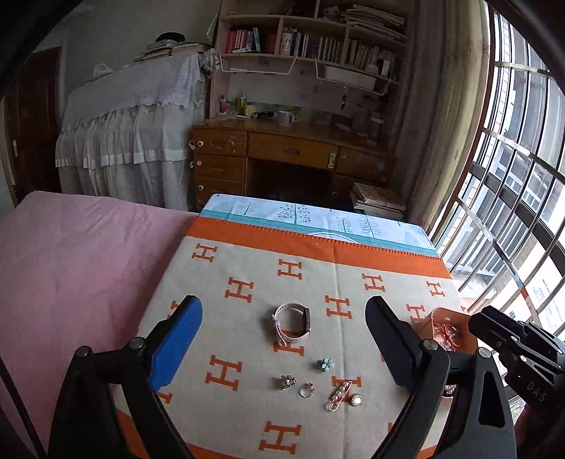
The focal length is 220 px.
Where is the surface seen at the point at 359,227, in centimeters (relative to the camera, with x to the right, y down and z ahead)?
(20.7, -0.8, 56.5)

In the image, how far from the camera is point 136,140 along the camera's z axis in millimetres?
1036

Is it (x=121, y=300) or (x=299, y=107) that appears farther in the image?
(x=299, y=107)

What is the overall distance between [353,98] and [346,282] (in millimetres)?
1474

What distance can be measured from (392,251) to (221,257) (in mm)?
406

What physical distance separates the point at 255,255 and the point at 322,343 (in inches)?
8.50

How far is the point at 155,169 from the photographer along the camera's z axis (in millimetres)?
1152

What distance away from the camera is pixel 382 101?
121.8 cm

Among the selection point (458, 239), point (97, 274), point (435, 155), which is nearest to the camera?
point (97, 274)

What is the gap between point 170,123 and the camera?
3.435 feet

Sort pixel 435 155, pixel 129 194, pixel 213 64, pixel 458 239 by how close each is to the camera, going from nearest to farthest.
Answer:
pixel 435 155
pixel 458 239
pixel 213 64
pixel 129 194

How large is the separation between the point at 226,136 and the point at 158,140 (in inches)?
16.36

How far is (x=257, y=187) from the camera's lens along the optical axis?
142.8cm

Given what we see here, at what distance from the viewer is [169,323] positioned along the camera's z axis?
7.9 cm

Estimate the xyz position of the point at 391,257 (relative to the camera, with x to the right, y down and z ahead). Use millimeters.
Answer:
(261, 66, 476)

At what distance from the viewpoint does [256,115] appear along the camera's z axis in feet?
4.469

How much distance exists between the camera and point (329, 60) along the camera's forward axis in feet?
3.365

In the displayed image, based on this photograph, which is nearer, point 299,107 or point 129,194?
point 129,194

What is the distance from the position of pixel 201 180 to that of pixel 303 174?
2.094 feet

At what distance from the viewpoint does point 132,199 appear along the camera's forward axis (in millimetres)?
1252

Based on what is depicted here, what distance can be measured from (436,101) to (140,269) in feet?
4.416

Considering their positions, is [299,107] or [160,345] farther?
[299,107]

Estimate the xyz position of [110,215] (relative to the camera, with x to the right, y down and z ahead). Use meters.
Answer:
(-0.673, -0.065, 0.660)
